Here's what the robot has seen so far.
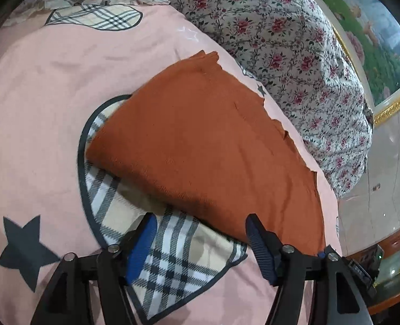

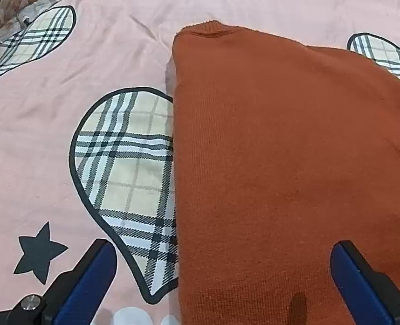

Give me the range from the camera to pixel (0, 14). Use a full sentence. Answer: The estimated depth of pixel (0, 14) from the camera is 14.5 inches.
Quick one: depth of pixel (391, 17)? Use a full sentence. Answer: The distance from the camera to pixel (391, 17) is 14.7 inches.
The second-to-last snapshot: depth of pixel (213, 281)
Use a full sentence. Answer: The distance from the camera to pixel (213, 281) comes out to 4.7 inches.
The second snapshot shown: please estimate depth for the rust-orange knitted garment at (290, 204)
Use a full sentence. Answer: The rust-orange knitted garment at (290, 204) sits 6.3 inches from the camera.
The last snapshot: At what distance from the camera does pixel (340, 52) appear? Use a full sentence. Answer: The depth of pixel (340, 52) is 10.6 inches.
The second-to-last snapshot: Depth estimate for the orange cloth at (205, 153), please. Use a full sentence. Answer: The scene depth at the orange cloth at (205, 153) is 6.3 inches.
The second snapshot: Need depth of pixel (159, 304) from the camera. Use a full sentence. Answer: Pixel (159, 304) lies at roughly 6.4 inches from the camera.
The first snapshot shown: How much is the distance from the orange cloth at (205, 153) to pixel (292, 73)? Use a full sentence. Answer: Measured in 3D, the distance from the orange cloth at (205, 153) to pixel (292, 73) is 17.9 inches.
